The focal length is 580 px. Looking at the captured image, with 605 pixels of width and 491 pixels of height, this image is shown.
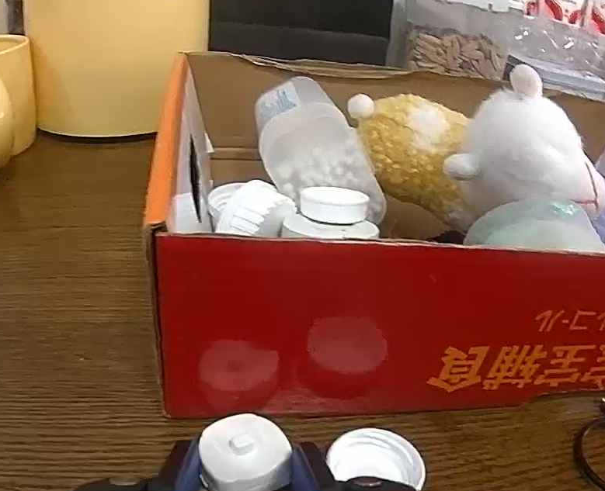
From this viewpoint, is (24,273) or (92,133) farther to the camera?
(92,133)

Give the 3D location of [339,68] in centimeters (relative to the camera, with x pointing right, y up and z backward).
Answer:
(2.4, 11.0, -34.9)

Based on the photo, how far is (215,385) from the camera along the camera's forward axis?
17.3cm

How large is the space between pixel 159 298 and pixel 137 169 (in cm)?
21.8

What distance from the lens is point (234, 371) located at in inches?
6.71

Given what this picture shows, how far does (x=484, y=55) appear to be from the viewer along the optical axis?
1.686 ft

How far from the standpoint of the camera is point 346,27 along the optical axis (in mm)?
510

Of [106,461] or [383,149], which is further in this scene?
[383,149]

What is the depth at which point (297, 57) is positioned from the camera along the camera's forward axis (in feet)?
1.70

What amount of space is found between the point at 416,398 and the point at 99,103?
0.30 metres

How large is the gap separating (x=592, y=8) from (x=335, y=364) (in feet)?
2.03

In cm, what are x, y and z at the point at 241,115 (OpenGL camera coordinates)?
(-3.7, 8.1, -35.1)

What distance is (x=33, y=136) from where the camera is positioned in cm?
38.4

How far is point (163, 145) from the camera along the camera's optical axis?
19.3 centimetres

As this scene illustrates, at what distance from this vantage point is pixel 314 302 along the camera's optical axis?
15.9 cm

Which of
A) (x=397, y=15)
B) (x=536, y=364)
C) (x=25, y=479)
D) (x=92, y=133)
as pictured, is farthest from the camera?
(x=397, y=15)

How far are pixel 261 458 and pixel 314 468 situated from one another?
0.04 metres
